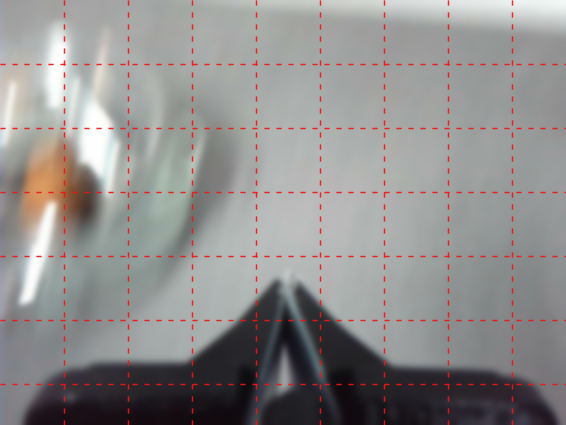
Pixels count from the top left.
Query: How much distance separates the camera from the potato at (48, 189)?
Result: 40.7cm
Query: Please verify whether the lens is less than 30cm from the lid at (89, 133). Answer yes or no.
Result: no
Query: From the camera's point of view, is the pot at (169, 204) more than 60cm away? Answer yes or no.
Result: no
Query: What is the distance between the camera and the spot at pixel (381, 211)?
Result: 51.7cm
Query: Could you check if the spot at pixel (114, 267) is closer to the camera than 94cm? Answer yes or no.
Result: yes
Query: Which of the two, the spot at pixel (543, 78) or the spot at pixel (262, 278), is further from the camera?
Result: the spot at pixel (543, 78)
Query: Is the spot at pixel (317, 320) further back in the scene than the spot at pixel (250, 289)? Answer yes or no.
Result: no
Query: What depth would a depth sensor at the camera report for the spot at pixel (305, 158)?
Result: 56.7cm
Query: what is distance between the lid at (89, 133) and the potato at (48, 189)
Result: 9.8cm
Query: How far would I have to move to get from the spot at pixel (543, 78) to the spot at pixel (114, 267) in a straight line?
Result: 68.9cm
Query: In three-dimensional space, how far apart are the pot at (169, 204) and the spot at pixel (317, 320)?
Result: 35.2cm
